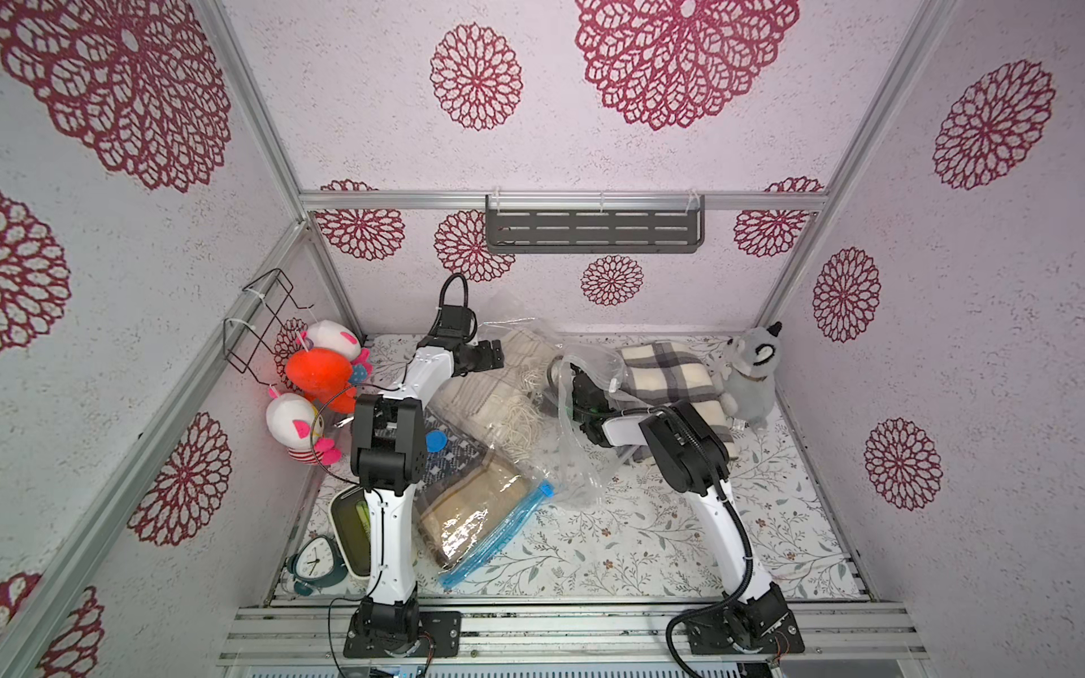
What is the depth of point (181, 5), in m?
0.656
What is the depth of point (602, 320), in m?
1.256
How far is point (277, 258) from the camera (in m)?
0.869
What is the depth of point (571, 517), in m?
0.897
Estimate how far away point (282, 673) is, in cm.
72.2
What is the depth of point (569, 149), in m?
0.877
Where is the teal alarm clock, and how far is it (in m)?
(320, 563), 0.796 m
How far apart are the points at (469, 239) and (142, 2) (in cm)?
62.0
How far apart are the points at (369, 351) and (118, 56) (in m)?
0.742
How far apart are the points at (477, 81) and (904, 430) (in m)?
1.030
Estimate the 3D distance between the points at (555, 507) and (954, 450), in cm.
70.3
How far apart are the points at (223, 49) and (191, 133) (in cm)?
18.0
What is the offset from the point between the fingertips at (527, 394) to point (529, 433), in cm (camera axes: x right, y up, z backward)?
0.6, -8.9, 7.0
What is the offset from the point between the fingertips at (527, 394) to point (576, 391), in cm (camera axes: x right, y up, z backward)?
11.0, 1.3, 15.8
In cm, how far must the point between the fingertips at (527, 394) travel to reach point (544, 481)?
24.7
